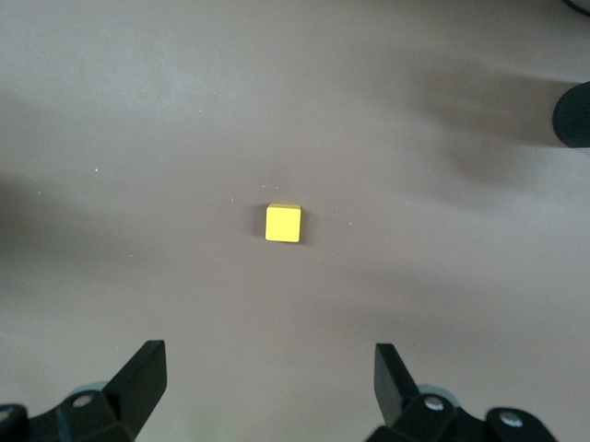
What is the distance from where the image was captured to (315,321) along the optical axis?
605 millimetres

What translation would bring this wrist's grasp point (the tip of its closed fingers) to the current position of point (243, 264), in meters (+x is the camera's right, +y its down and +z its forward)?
(-0.077, 0.010, 0.426)

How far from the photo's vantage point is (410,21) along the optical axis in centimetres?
52.0

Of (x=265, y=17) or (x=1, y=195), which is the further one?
(x=1, y=195)

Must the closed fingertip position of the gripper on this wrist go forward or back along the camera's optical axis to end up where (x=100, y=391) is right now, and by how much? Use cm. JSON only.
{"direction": "back", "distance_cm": 5.2}

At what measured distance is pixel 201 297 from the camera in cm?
60.0

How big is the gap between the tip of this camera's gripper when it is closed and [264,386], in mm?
521

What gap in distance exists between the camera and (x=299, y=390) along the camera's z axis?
629 mm

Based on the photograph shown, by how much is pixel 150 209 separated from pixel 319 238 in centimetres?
27.7

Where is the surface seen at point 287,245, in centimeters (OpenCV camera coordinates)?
(-1.7, 3.7, 58.3)

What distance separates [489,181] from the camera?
0.560 metres

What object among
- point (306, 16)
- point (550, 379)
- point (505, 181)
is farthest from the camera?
point (550, 379)

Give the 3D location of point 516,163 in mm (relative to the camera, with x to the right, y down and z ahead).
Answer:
(344, -93, 554)

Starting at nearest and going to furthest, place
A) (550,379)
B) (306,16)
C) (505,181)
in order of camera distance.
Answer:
(306,16) < (505,181) < (550,379)

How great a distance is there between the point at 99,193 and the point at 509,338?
0.726m

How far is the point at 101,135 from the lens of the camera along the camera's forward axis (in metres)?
0.554

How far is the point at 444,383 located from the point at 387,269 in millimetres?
237

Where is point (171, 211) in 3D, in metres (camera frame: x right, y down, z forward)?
(-0.202, -0.018, 0.574)

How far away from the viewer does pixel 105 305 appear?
60.4 centimetres

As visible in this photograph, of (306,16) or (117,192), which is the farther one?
(117,192)

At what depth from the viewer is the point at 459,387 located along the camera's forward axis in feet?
2.046

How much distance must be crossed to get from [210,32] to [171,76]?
0.088 m

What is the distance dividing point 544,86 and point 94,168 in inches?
27.82

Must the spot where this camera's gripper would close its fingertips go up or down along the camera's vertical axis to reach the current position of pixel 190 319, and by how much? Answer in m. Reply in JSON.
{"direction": "down", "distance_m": 0.107}

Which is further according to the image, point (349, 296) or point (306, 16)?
point (349, 296)

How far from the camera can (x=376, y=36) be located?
1.720 feet

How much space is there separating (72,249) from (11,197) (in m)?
0.124
